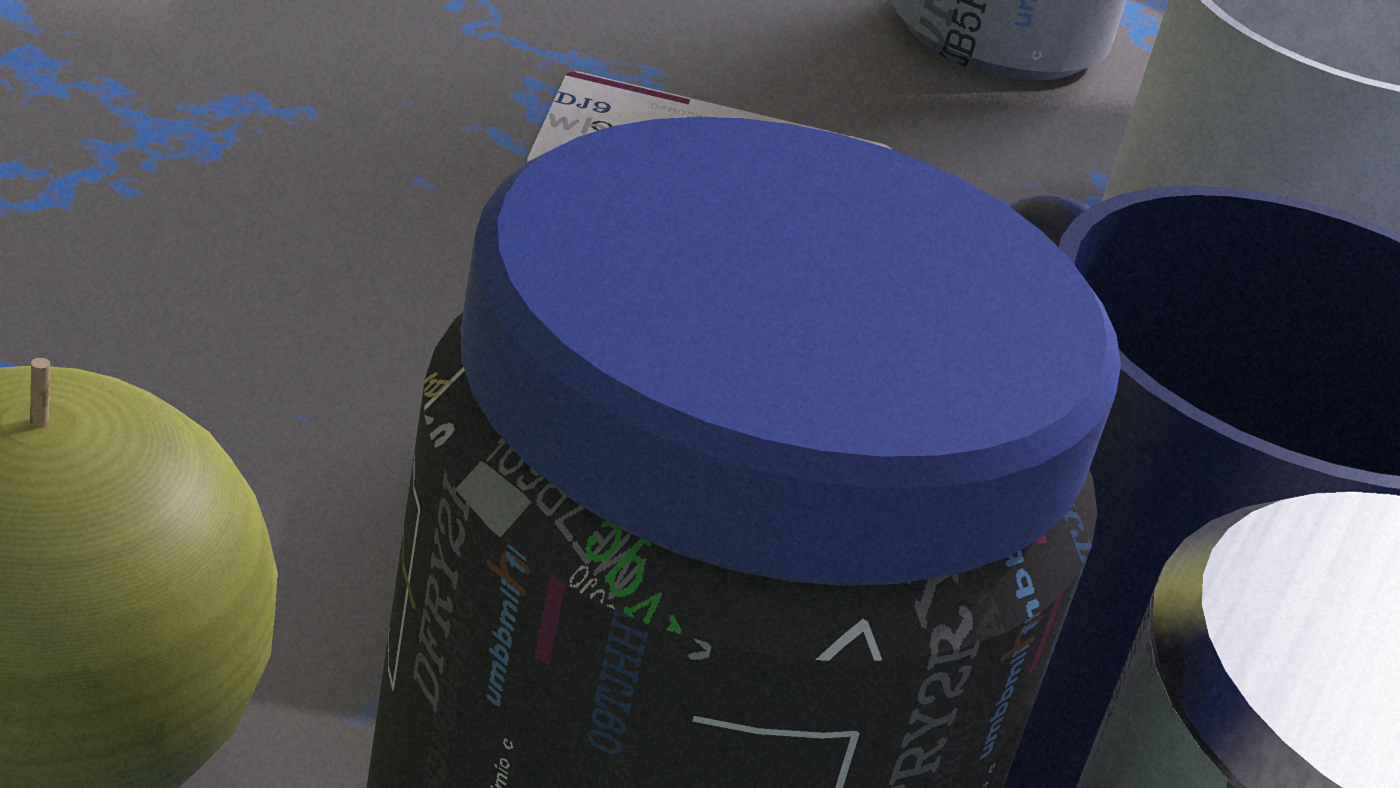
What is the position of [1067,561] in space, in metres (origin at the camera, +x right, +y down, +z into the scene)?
(0.036, 0.017, 0.220)

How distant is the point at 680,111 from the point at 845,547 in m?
0.374

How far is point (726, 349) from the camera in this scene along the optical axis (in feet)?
0.672

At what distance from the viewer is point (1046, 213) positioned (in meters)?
0.379

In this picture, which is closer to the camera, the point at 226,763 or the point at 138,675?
the point at 138,675

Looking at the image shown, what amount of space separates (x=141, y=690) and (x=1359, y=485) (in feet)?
0.551

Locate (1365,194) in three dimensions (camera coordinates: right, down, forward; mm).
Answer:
(143, -43, 474)

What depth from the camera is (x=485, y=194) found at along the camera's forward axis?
0.511 meters

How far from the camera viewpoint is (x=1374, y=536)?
243 mm

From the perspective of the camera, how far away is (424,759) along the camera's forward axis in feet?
0.757

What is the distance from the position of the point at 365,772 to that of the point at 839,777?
15.9cm

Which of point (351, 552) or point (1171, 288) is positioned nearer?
point (1171, 288)

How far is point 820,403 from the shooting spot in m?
0.200

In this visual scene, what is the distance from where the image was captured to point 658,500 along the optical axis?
0.198 m

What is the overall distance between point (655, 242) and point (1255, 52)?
0.285 metres

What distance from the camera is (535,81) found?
0.562 meters

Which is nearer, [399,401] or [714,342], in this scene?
[714,342]
